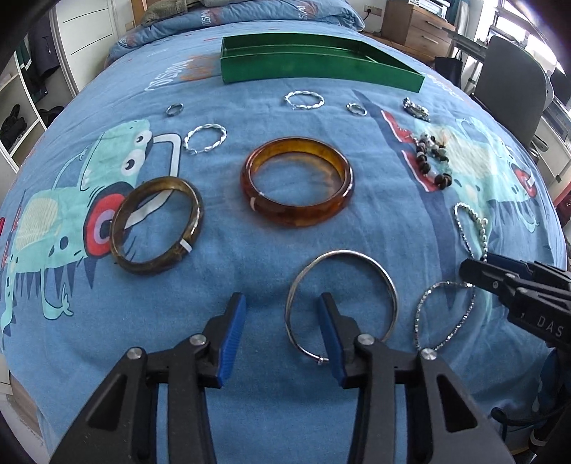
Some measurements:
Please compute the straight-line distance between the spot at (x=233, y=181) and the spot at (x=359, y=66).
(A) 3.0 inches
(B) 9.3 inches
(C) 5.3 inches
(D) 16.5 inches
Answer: (B)
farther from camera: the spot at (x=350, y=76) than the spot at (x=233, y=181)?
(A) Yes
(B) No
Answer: (A)
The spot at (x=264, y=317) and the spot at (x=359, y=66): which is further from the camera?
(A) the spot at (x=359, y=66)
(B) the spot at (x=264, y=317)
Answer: (A)
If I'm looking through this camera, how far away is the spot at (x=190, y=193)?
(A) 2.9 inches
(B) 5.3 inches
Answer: (B)
